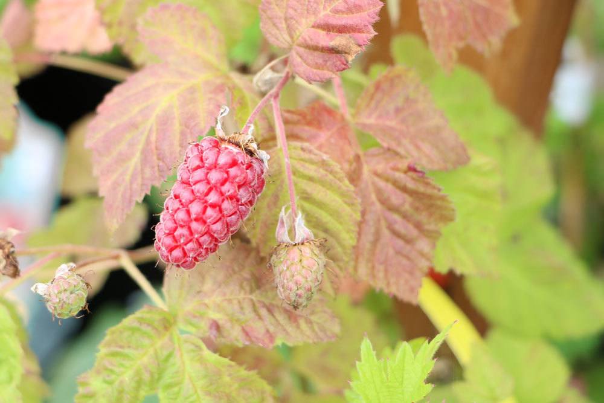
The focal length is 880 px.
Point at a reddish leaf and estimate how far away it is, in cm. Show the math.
Location: (242, 303)
Edge pixels: (165, 280), (337, 331)
Size in pixels = sqrt((337 - 165)^2 + (331 - 280)^2) = 179 px
Actual size ≈ 4.1 cm
Depth = focal length * actual size / size in pixels = 880 * 4.1 / 179 = 20.2 cm
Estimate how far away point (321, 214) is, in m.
0.193
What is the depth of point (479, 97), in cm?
26.9
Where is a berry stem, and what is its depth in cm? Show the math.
Location: (285, 152)
Edge pixels: (274, 96), (295, 219)
Size in pixels = sqrt((295 - 274)^2 + (219 - 96)^2) = 125 px
Actual size ≈ 2.6 cm
Depth = focal length * actual size / size in pixels = 880 * 2.6 / 125 = 18.3 cm
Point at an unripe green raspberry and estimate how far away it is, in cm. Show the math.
Location: (297, 262)
Edge pixels: (284, 208), (301, 307)
Size in pixels = sqrt((301 - 284)^2 + (307 - 208)^2) = 100 px
Actual size ≈ 2.1 cm
Depth = focal length * actual size / size in pixels = 880 * 2.1 / 100 = 18.5 cm
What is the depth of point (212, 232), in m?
0.175
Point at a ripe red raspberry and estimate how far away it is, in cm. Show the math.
Location: (209, 199)
Edge pixels: (169, 263), (250, 136)
Size in pixels = sqrt((250 - 169)^2 + (263 - 136)^2) = 151 px
Actual size ≈ 3.0 cm
Depth = focal length * actual size / size in pixels = 880 * 3.0 / 151 = 17.5 cm
